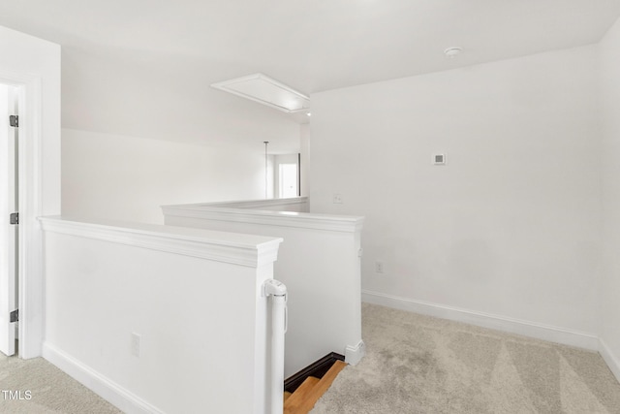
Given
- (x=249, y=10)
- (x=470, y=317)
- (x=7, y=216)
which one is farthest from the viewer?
(x=470, y=317)

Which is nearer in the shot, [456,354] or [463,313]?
[456,354]

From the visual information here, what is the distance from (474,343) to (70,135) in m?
6.27

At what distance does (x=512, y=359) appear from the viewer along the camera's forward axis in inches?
85.9

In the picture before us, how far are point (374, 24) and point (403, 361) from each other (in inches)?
88.7

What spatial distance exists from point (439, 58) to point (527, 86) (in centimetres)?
72

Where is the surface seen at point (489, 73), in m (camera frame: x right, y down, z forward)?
(1.51, -1.13, 2.65)

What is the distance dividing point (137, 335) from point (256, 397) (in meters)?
0.78

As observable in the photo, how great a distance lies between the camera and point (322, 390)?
1796mm

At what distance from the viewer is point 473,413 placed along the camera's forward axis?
1.63 m

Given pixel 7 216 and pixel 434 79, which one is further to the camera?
pixel 434 79

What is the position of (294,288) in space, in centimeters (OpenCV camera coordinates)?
(-12, 61, 235)

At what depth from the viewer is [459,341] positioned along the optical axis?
96.0 inches

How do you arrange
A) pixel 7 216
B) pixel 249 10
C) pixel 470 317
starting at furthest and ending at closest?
pixel 470 317, pixel 7 216, pixel 249 10

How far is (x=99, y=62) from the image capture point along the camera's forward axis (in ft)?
9.07

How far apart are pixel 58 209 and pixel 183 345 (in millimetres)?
1729

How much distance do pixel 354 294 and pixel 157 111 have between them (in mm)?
3772

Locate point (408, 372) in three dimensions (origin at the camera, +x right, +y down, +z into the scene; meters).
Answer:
(0.62, 1.05, 1.99)

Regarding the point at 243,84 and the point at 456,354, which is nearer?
the point at 456,354

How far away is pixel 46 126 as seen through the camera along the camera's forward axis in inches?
88.9

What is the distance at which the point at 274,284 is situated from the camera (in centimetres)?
125

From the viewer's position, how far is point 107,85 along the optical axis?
335 cm

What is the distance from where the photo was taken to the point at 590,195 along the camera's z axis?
2334 mm
